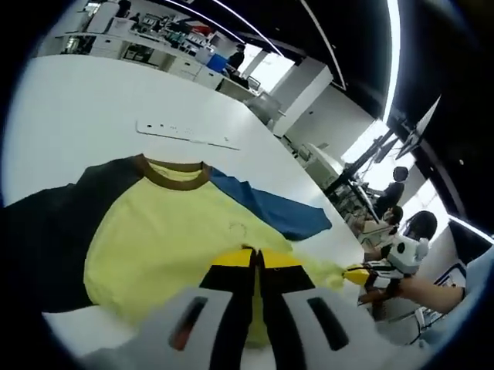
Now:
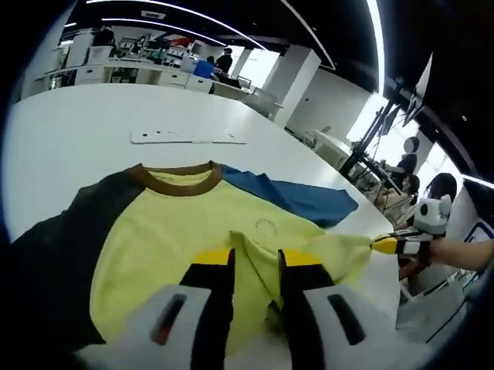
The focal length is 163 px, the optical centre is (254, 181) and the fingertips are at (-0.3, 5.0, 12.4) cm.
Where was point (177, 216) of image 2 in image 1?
[167, 207]
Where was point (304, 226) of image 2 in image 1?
[273, 235]
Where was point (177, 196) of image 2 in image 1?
[168, 189]
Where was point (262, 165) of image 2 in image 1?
[248, 173]
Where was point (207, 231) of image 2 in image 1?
[190, 224]
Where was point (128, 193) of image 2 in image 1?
[128, 179]
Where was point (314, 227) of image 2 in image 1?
[281, 238]
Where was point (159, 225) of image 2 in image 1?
[151, 211]
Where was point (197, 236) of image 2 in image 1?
[181, 226]
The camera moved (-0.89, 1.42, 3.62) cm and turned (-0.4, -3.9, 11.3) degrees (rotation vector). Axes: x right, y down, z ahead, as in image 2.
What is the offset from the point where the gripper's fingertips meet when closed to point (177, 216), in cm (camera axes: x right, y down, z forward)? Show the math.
In image 1: (167, 207)
Lens distortion: too large to triangulate
Estimated depth: about 16.4 cm
Right of the camera: about -8.5 cm
Down from the camera: about 4.0 cm
Offset = (right, down, depth) - fingertips = (-8.5, 4.0, 16.4) - (-0.3, 5.0, 12.4) = (-8.2, -1.0, 4.0) cm
Between the fingers? no
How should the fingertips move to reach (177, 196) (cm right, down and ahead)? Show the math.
In image 1: (168, 189)
Lens distortion: small
Without the rotation = (168, 189) rotated by (0.4, 3.9, -11.3) degrees = (185, 203)
Disparity in x = 185 - 177 = 8 px, too small to triangulate
Estimated depth: about 18.6 cm
Right of the camera: about -9.6 cm
Down from the camera: about 1.9 cm
Offset = (right, down, depth) - fingertips = (-9.6, 1.9, 18.6) - (-0.3, 5.0, 12.4) = (-9.3, -3.1, 6.2) cm
Between the fingers? no
